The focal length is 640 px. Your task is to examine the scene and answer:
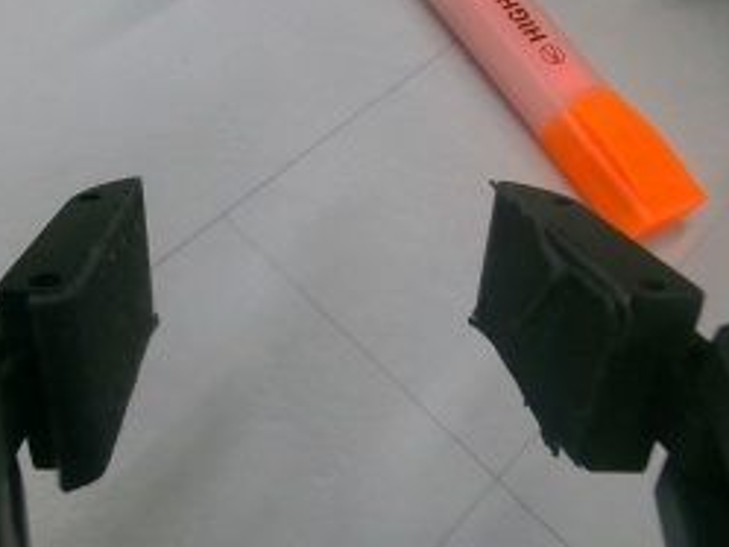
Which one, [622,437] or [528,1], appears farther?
[528,1]

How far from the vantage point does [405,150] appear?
0.604 feet

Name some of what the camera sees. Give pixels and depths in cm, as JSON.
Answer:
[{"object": "highlighter", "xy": [551, 77], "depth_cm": 18.7}]

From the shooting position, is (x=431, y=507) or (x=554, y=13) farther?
(x=554, y=13)

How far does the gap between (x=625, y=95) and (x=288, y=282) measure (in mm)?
123

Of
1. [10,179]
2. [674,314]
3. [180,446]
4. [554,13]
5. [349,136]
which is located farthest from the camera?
[554,13]

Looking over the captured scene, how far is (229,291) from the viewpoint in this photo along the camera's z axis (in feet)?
0.507

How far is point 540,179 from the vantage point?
0.613 ft

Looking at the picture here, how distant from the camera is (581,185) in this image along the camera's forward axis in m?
0.182

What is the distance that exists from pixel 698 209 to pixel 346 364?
111mm

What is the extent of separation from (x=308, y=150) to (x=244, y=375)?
0.068 metres

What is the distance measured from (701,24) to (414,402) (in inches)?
6.62

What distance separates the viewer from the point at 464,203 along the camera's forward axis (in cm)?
17.9

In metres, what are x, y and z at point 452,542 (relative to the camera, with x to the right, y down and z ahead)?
(0.018, 0.057, 0.137)

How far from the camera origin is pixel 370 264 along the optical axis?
16.5 cm

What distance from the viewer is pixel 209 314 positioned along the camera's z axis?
0.151 metres

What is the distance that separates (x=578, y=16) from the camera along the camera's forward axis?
0.221m

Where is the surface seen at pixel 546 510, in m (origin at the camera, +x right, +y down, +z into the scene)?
(0.039, 0.052, 0.144)
